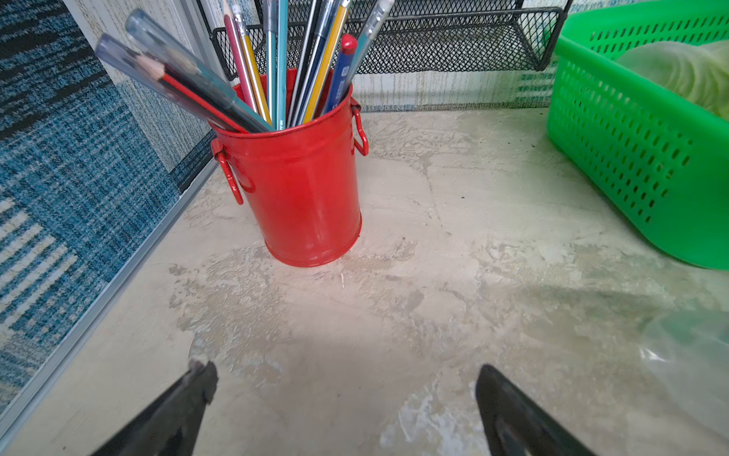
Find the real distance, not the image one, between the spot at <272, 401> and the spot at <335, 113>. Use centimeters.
16.1 centimeters
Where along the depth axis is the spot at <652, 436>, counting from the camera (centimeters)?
14.6 centimeters
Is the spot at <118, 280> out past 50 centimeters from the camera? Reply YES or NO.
NO
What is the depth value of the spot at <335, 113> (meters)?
0.150 meters
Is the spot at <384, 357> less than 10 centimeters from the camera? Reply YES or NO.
NO
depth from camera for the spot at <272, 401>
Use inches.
6.2 inches
